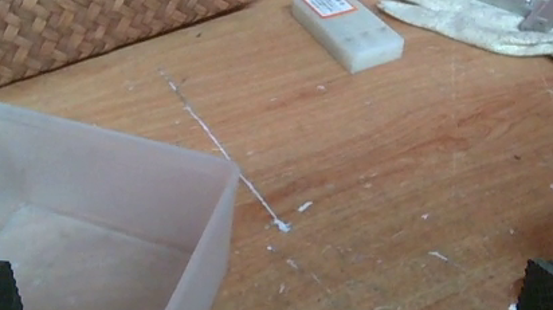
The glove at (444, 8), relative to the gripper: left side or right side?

Right, judging by the image.

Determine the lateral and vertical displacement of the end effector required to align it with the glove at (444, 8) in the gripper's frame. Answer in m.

Move 0.154 m to the right and 0.052 m down.

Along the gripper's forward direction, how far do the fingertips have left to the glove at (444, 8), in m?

About 0.381 m.

